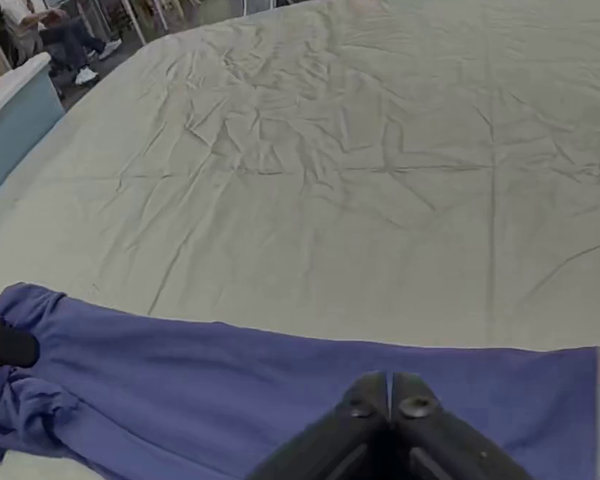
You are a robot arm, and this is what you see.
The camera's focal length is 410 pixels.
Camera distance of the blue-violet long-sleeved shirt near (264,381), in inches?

11.6 in.

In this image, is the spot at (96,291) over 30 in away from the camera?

No.

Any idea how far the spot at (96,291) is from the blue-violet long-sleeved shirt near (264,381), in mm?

269 mm.

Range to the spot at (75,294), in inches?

18.3 in.

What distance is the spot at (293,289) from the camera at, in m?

0.359 m.

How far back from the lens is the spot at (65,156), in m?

0.770 m.

